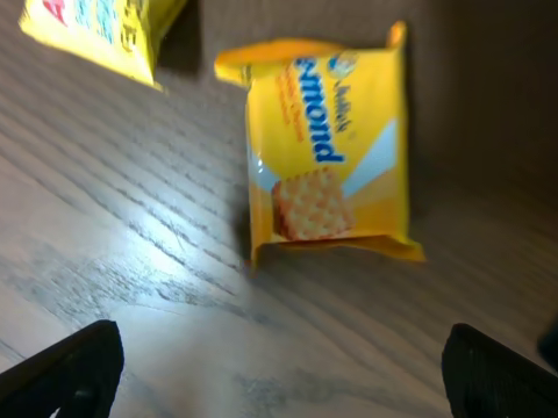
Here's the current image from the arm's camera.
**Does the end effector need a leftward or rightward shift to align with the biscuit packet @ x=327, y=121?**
right

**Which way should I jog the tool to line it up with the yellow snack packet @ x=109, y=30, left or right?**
left

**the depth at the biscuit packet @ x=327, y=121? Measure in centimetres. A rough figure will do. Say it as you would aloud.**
eleven centimetres

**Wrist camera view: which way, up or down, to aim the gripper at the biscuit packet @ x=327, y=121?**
up

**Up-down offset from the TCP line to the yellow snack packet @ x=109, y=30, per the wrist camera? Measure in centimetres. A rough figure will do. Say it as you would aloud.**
seven centimetres up

